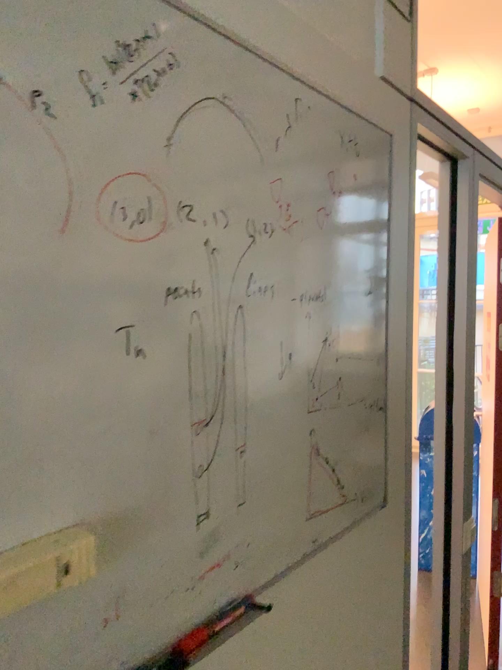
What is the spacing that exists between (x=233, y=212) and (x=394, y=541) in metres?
0.86

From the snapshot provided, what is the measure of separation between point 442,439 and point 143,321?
127 centimetres

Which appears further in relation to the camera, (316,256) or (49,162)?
(316,256)

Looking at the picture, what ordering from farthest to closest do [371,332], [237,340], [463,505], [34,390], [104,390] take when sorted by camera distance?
1. [463,505]
2. [371,332]
3. [237,340]
4. [104,390]
5. [34,390]

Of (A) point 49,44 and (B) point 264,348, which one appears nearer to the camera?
(A) point 49,44

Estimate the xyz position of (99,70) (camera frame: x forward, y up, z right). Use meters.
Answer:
(0.55, 0.25, -0.15)

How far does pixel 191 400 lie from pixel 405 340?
694 mm

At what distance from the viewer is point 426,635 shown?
1684 millimetres

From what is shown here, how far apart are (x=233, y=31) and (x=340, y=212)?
353 millimetres

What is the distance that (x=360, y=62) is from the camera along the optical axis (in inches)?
41.8

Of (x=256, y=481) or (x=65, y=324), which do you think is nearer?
(x=65, y=324)

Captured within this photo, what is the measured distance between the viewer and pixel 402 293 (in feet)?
3.97

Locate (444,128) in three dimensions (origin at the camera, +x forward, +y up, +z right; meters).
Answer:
(1.46, 0.52, 0.51)

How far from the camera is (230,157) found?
0.72 m

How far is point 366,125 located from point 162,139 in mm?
553

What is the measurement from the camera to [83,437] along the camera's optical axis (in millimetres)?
547

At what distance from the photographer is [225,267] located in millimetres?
714

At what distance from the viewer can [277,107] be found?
0.80 metres

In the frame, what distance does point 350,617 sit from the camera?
107 centimetres

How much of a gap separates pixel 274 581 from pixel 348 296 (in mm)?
480

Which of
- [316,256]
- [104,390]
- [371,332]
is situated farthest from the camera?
[371,332]

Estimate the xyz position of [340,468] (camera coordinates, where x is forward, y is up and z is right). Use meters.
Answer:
(0.99, -0.25, 0.16)

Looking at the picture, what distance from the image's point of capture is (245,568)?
2.54 ft
